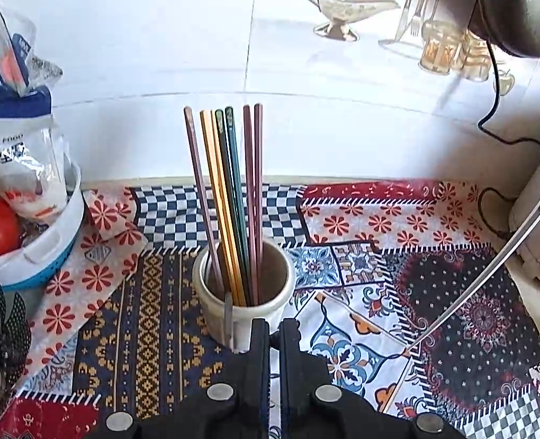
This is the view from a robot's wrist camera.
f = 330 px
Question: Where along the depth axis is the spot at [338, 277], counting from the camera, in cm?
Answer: Roughly 40.6 cm from the viewpoint.

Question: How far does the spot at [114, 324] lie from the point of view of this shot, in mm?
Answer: Close to 325 mm.

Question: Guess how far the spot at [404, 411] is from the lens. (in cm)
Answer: Roughly 28.5 cm from the viewpoint.

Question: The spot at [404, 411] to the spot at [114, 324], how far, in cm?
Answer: approx 33.8 cm

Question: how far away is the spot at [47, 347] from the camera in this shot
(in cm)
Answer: I'd say 26.7 cm.

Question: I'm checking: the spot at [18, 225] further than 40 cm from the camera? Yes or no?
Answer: no

